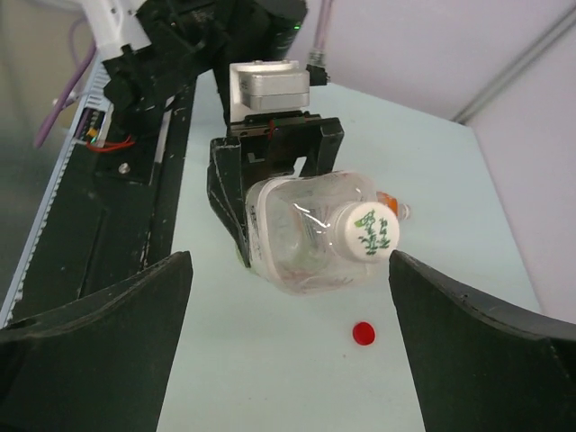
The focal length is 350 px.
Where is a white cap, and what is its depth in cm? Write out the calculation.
Pixel: (364, 233)
Edges: (331, 232), (399, 232)
Apparent size = 399 - 331 = 68 px
Physical size ≈ 3.3 cm
Depth = focal length * physical size / apparent size = 350 * 3.3 / 68 = 17.0 cm
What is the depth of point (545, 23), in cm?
74.0
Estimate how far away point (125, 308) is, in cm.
9.0
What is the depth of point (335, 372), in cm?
47.5
